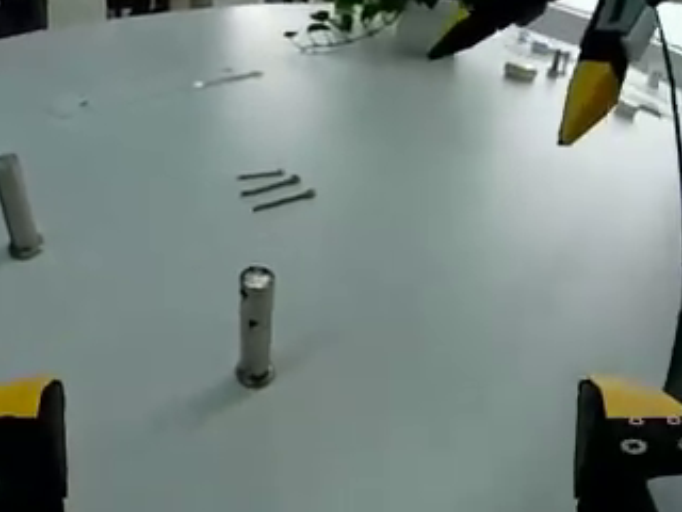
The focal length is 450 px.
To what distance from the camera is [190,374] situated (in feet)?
0.665

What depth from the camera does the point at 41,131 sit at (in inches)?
14.65

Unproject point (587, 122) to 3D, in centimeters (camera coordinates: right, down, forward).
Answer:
(12.6, -6.3, 19.7)

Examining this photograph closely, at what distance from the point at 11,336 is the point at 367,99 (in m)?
0.487

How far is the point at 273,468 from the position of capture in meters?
0.173

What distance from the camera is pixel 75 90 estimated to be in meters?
0.469

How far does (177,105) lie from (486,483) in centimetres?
46.4

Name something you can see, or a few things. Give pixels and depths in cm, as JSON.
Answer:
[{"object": "single pin", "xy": [258, 327], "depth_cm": 18.1}]

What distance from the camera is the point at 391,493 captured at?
170mm

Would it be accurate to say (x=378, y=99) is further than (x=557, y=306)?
Yes

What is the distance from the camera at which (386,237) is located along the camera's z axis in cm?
31.6

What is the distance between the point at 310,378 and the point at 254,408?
3.2 centimetres

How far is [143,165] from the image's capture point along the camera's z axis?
13.65 inches

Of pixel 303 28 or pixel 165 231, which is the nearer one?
pixel 165 231

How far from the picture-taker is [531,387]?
0.731 ft

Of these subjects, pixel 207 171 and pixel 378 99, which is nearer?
pixel 207 171

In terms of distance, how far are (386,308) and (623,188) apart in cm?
37.2

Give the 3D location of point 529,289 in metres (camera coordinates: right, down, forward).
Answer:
(0.128, 0.025, 0.290)
